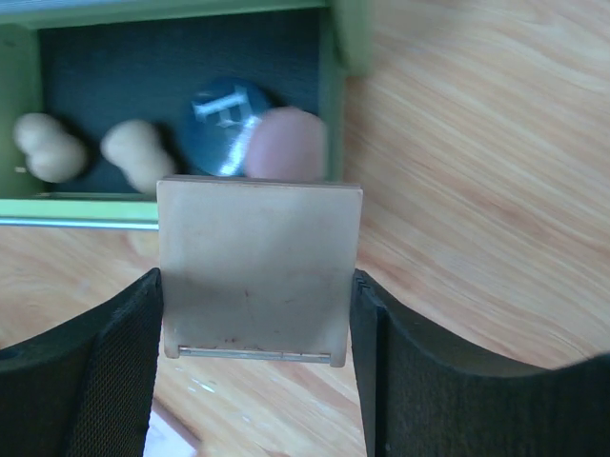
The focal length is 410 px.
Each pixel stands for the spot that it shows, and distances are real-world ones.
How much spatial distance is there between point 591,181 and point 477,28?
4.78 inches

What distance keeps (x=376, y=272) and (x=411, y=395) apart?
0.21 metres

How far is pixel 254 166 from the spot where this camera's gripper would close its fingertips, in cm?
10.4

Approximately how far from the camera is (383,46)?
0.28m

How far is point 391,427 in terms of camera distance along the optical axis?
94 millimetres

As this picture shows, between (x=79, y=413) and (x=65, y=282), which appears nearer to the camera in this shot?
(x=79, y=413)

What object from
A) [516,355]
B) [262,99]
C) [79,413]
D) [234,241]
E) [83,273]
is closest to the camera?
[79,413]

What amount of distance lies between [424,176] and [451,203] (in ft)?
0.08

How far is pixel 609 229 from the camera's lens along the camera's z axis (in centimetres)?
26.7

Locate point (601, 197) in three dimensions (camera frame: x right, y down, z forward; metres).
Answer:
(0.185, -0.019, 0.267)

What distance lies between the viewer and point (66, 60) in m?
0.30

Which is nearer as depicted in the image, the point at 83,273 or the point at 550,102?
the point at 550,102

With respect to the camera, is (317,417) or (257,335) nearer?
(257,335)

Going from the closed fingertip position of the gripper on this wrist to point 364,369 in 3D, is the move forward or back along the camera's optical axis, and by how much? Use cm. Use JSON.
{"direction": "back", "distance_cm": 3.0}

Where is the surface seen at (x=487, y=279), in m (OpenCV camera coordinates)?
(0.120, 0.034, 0.280)

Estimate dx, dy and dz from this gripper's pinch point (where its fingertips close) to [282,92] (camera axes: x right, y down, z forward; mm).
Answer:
(0, -111, 130)

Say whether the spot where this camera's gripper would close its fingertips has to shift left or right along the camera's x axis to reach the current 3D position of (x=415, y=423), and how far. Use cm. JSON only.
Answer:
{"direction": "right", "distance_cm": 3.7}

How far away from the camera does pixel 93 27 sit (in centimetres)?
29.1

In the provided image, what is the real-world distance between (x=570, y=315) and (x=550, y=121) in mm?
125

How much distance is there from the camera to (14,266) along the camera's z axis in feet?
1.10

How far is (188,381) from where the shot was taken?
1.036 feet

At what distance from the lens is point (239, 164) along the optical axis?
0.839 feet

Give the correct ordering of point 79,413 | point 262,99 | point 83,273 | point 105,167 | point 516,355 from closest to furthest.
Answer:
point 79,413
point 262,99
point 516,355
point 105,167
point 83,273

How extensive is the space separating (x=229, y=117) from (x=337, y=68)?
0.238 ft

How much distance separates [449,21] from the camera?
0.897 feet

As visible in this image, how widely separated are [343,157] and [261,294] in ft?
0.58

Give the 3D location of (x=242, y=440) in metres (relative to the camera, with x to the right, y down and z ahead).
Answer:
(-0.048, 0.163, 0.311)
